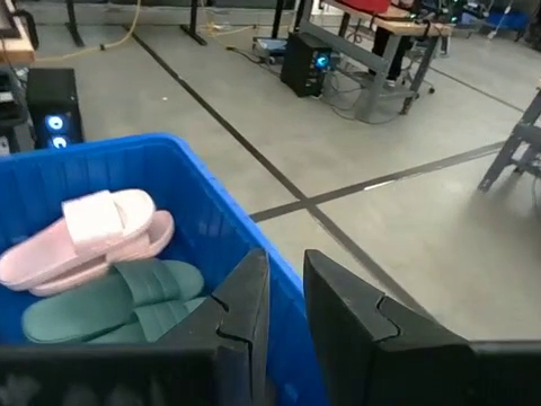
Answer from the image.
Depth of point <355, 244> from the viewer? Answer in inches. Looks like 80.9 in.
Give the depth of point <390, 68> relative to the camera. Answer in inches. It's 124.1 in away.
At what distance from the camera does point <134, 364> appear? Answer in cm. It's about 3.5 cm away.
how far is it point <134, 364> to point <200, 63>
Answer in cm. About 406.2 cm apart.
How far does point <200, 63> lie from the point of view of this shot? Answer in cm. I'd estimate 375.7 cm.
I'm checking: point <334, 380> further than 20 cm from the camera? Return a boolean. false
